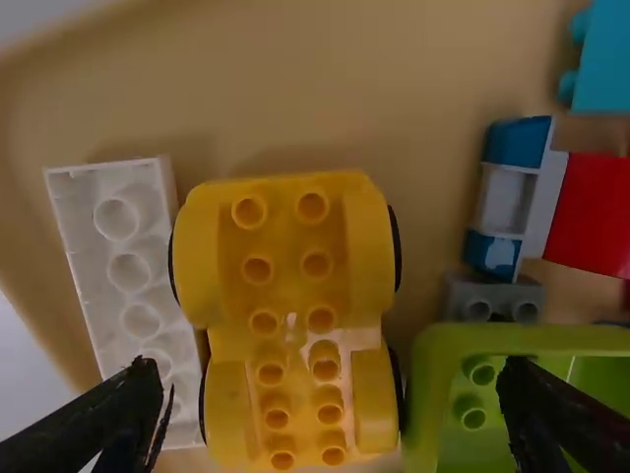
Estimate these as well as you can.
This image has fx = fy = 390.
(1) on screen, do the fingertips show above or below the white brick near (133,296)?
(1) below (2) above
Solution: (1) below
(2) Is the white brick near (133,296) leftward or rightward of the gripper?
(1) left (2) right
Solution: (1) left
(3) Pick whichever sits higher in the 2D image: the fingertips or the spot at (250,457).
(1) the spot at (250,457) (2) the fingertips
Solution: (2) the fingertips
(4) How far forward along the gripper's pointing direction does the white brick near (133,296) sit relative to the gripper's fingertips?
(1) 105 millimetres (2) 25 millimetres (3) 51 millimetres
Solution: (2) 25 millimetres
